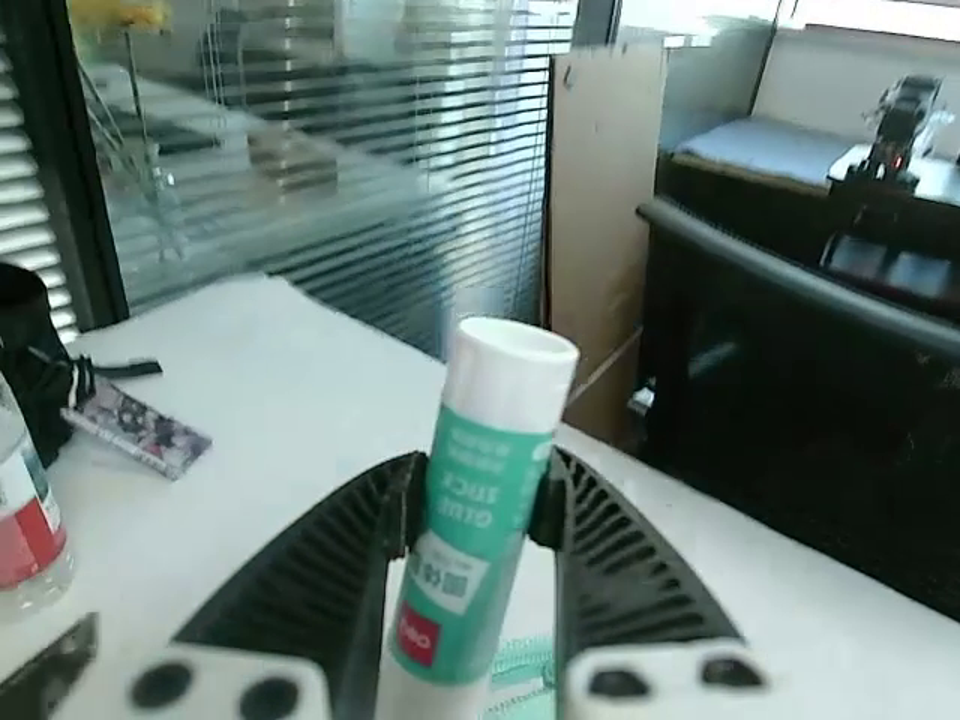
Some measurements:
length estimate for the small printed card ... 9.2 centimetres
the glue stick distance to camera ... 12.1 centimetres
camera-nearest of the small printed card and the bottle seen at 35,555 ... the bottle
